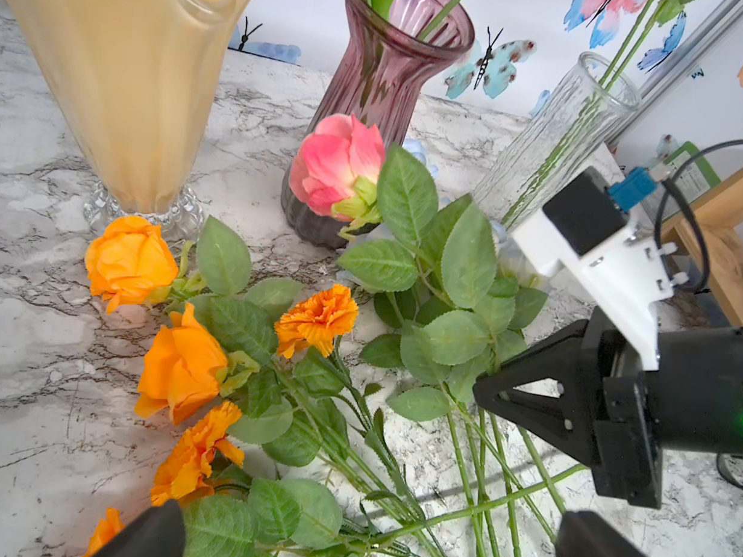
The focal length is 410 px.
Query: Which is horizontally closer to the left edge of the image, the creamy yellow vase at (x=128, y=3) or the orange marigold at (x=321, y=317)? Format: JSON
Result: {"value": "the creamy yellow vase"}
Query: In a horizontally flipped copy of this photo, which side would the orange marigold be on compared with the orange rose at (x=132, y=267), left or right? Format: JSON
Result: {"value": "left"}
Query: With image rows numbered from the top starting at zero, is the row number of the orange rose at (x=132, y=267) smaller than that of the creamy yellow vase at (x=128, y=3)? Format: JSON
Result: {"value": "no"}
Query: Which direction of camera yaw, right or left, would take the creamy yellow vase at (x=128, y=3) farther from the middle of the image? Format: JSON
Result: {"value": "right"}
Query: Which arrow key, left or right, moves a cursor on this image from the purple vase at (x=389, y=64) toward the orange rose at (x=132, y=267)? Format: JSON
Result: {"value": "left"}
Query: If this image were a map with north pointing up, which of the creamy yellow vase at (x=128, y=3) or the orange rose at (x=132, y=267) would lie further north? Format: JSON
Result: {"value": "the creamy yellow vase"}
